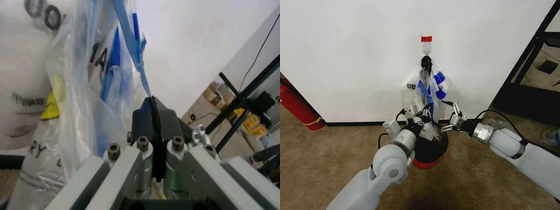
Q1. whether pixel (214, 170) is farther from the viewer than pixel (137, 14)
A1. no

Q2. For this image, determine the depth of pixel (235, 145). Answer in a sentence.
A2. Pixel (235, 145) sits 2607 mm from the camera.

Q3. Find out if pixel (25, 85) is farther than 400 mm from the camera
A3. no

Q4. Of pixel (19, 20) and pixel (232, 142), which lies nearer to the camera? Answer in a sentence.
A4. Between pixel (19, 20) and pixel (232, 142), the one that comes first in depth is pixel (19, 20).

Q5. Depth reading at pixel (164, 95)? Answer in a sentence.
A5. In this image, the depth of pixel (164, 95) is roughly 539 mm.

